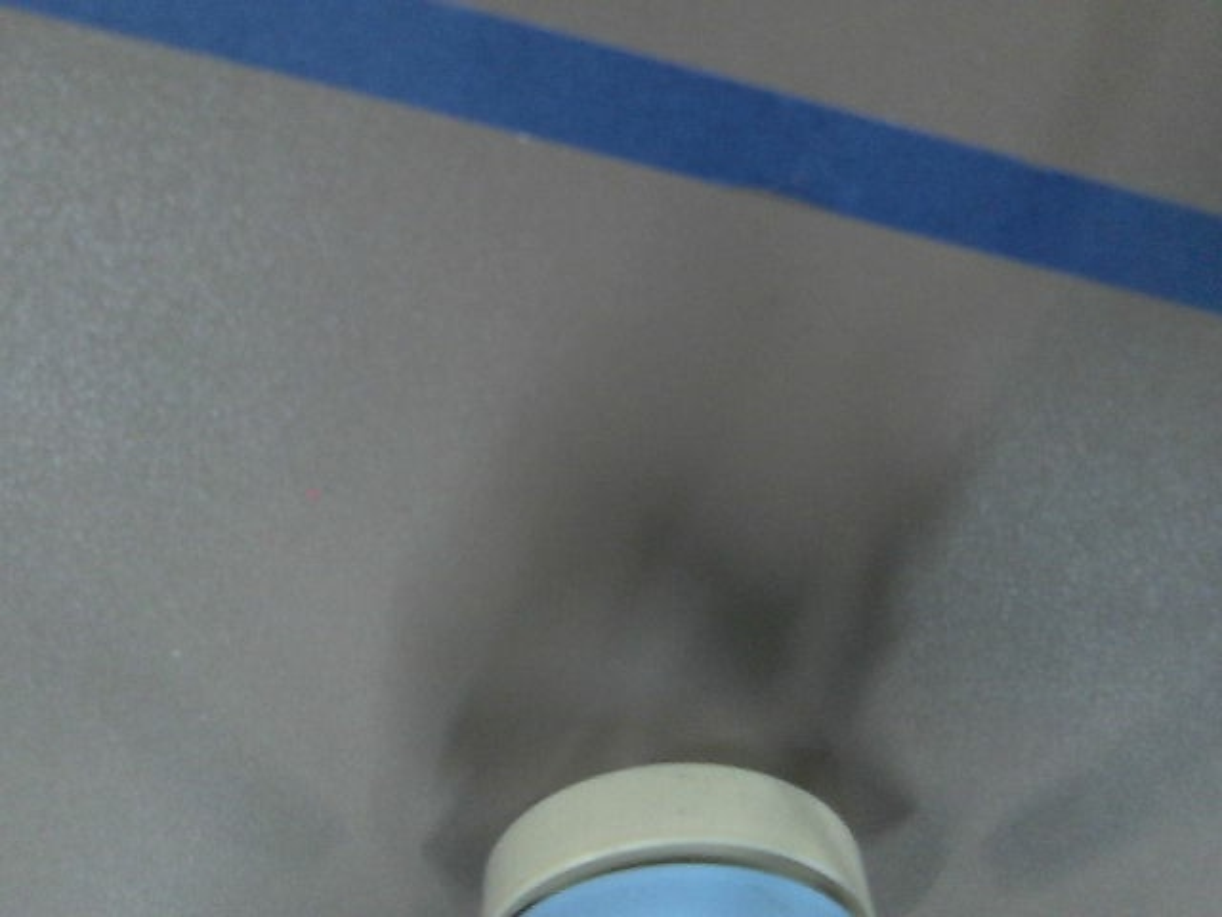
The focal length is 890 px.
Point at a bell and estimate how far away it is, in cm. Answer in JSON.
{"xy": [678, 851], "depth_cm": 13.1}
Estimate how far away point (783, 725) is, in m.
0.152
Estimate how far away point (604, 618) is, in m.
0.139
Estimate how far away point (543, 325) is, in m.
0.112
